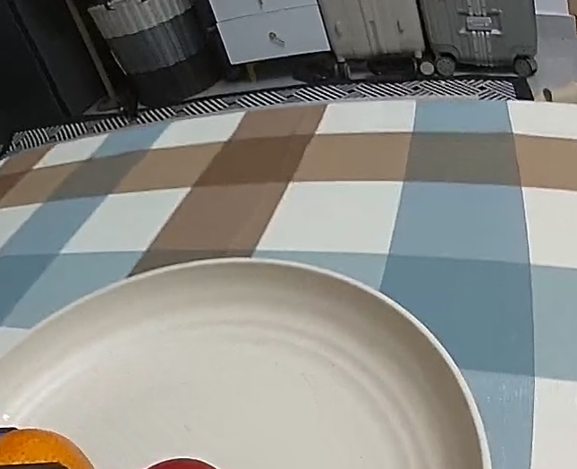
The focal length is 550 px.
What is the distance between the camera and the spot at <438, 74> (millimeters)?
1889

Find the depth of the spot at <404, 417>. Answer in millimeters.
163

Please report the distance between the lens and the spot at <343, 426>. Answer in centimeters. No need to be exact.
17

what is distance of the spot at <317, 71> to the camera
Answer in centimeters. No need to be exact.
203

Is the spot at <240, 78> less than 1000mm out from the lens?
no

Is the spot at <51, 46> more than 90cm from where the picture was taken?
yes

